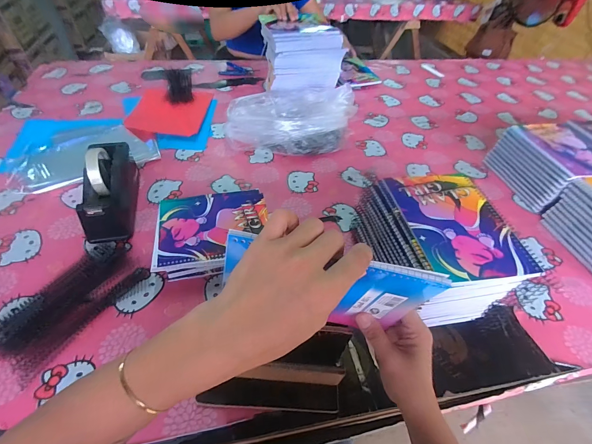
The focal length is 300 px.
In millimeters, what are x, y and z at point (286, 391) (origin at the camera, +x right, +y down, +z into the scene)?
(-14, 248, 433)

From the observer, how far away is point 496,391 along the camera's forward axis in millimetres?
467

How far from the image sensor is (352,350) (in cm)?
47.2

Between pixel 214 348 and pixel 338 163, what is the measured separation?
0.67 metres

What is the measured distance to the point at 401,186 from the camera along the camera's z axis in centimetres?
48.4

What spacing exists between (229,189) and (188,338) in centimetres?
51.9

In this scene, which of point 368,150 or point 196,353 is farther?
point 368,150

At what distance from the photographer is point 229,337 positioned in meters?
0.20

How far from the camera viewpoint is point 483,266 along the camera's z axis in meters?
0.39

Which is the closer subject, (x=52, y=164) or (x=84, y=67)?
(x=52, y=164)

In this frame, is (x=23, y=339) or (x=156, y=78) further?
(x=156, y=78)

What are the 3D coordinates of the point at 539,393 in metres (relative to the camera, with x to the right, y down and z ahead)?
(1.061, 0.751, 1.329)

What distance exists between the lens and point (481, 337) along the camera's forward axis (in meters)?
0.50

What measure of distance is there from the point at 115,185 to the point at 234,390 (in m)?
0.43

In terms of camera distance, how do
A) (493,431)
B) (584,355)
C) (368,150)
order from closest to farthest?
(584,355) < (368,150) < (493,431)

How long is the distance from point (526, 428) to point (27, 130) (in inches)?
81.00

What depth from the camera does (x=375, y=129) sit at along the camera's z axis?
0.93 meters

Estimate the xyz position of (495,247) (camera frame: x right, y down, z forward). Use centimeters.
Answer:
(27.2, 3.5, 41.4)

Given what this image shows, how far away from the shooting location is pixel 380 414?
41.8 centimetres

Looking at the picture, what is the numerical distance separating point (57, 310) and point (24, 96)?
32.50 inches

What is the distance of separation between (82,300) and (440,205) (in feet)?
1.94

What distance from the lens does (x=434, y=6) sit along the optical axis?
2.24 metres

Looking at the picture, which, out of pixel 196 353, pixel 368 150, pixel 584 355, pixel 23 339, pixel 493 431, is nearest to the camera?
pixel 196 353
